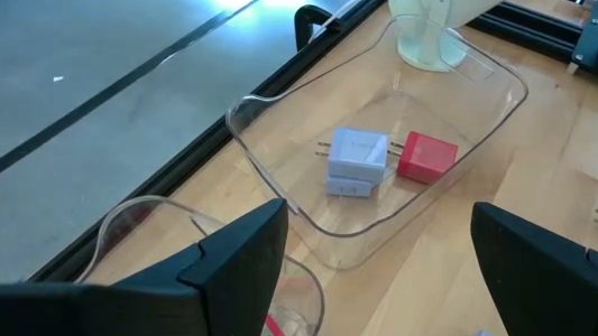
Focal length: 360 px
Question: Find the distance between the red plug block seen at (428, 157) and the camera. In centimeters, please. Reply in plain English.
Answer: The red plug block seen at (428, 157) sits 39 centimeters from the camera.

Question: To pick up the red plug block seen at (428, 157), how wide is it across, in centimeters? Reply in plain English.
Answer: The red plug block seen at (428, 157) is approximately 5 centimeters in width.

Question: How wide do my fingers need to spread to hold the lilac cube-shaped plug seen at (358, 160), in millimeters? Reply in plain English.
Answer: In reality, the lilac cube-shaped plug seen at (358, 160) is 55 millimeters wide.

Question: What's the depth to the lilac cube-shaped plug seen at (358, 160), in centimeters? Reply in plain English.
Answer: Along the camera's viewing axis, the lilac cube-shaped plug seen at (358, 160) is 35 centimeters out.

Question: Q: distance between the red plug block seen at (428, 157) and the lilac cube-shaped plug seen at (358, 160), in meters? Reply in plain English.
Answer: The distance separating the red plug block seen at (428, 157) and the lilac cube-shaped plug seen at (358, 160) is roughly 0.08 meters.

